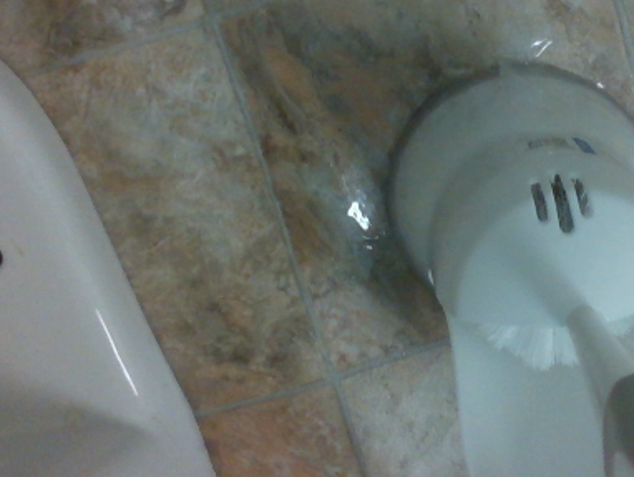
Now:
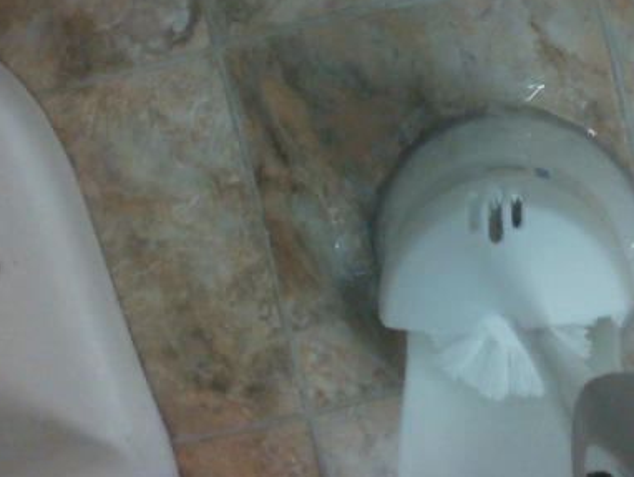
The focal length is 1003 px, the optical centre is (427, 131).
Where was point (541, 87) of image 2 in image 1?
[549, 42]
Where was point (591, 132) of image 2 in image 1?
[600, 85]
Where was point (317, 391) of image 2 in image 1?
[340, 355]
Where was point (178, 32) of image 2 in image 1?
[169, 2]
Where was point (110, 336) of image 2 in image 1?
[124, 318]
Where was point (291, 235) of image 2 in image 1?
[302, 204]
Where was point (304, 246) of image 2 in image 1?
[317, 215]
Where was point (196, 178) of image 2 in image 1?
[200, 153]
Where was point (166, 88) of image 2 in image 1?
[162, 62]
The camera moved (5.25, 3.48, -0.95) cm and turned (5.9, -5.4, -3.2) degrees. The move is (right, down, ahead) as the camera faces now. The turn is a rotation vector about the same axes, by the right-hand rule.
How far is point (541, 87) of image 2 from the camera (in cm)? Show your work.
Match in image 1: (549, 42)
Lens distortion: small
With the camera's turn undone = (549, 42) rotated by (-5.9, 5.4, 3.2) degrees = (648, 155)
Shift in x = 648 − 541 = 107 px
Pixels from centre = 648 − 427 = 221 px
Depth = (focal length × move right − pixels from centre × move ahead) ÷ shift = (1003 × 5.25 − 221 × (-0.95)) ÷ 107 = (5265.75 − (-209.95)) ÷ 107 = 5475.7 ÷ 107 = 51.2 cm
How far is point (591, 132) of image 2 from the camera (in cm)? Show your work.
Match in image 1: (600, 85)
Lens distortion: small
With the camera's turn undone = (600, 85) rotated by (-5.9, 5.4, 3.2) degrees = (699, 201)
Shift in x = 699 − 591 = 108 px
Pixels from centre = 699 − 427 = 272 px
Depth = (focal length × move right − pixels from centre × move ahead) ÷ shift = (1003 × 5.25 − 272 × (-0.95)) ÷ 108 = (5265.75 − (-258.4)) ÷ 108 = 5524.15 ÷ 108 = 51.1 cm
